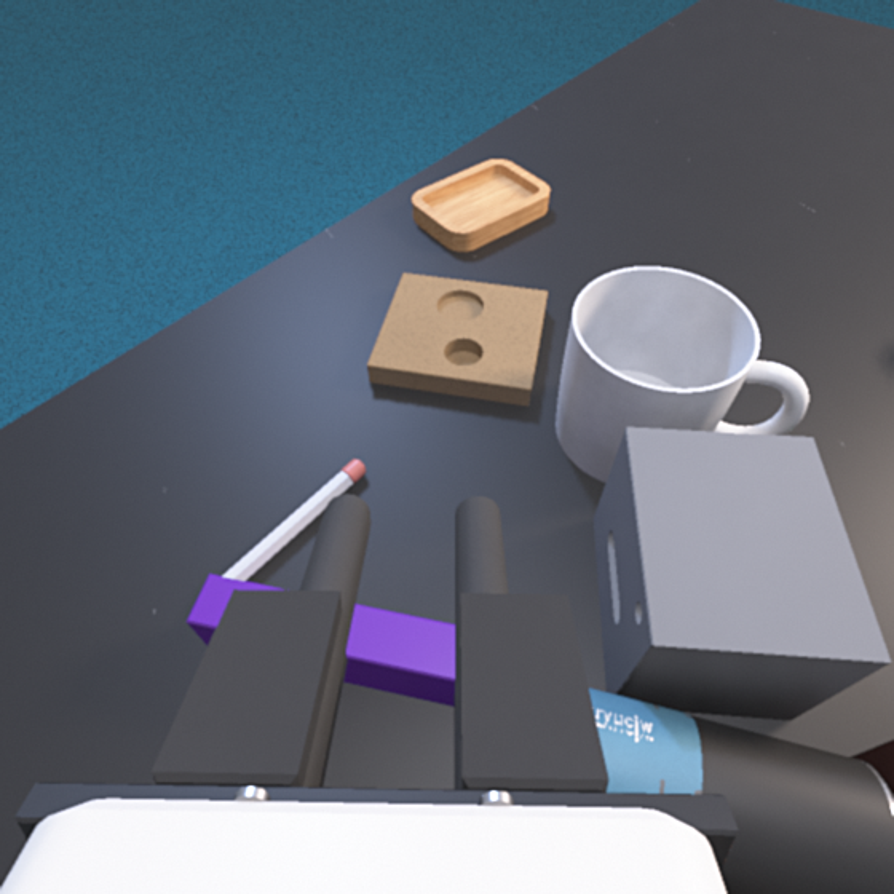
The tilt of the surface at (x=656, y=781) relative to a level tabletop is 7 degrees.
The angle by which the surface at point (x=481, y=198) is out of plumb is 90 degrees.
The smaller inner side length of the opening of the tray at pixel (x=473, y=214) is 5 centimeters.
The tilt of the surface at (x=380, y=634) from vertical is 90 degrees.
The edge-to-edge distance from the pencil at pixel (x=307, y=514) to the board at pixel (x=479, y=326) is 6 centimeters.
